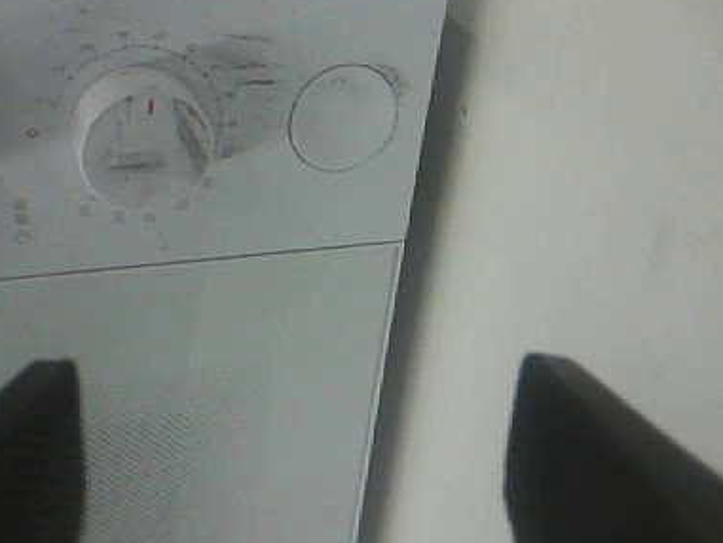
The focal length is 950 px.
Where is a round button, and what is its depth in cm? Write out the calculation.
Position in the image: (344, 116)
Opposite edges: (292, 144), (394, 93)
Size in pixels = √((394 − 292)² + (144 − 93)²) = 114 px
Physical size ≈ 3.5 cm
Distance from the camera = focal length × physical size ÷ size in pixels = 950 × 3.5 ÷ 114 = 29.2 cm
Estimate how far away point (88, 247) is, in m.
0.282
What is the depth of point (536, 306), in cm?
27.8
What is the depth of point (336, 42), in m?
0.277
